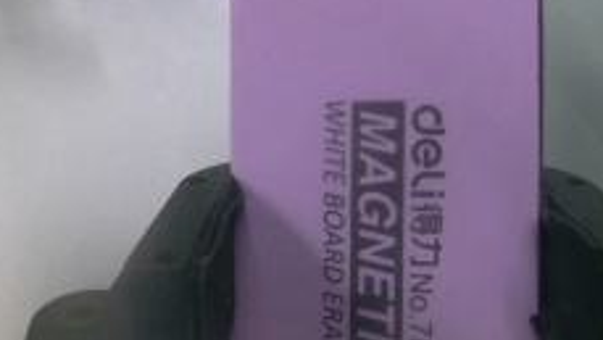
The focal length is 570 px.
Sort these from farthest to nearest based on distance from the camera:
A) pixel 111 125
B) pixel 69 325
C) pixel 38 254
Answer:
pixel 111 125 → pixel 38 254 → pixel 69 325

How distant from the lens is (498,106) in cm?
7.6

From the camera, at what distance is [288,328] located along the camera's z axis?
3.21 inches

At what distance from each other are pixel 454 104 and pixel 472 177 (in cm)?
1.0

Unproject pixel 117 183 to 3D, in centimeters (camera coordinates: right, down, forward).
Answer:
(-6.6, 0.5, 20.9)

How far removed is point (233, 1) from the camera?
8.6cm

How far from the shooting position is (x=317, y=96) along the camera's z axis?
82mm

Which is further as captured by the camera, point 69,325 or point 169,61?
point 169,61

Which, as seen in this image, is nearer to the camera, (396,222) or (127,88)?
(396,222)

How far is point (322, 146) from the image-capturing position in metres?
0.08

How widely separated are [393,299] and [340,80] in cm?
3.1

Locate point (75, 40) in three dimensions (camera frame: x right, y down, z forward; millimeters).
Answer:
(-97, -56, 252)

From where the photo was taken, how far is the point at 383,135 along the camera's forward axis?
0.261ft

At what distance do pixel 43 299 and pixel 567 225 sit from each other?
170 mm

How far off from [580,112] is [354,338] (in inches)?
3.57

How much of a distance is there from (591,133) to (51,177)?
0.594ft

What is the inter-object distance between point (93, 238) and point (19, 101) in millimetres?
78

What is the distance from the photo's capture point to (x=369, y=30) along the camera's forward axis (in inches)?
3.17

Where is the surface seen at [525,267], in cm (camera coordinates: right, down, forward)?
(3.0, 1.3, 7.5)

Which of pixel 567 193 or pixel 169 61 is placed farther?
pixel 169 61

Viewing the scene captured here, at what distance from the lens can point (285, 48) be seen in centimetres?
8.3

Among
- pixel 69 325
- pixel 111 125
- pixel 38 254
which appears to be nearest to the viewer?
pixel 69 325

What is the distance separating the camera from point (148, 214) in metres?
0.20
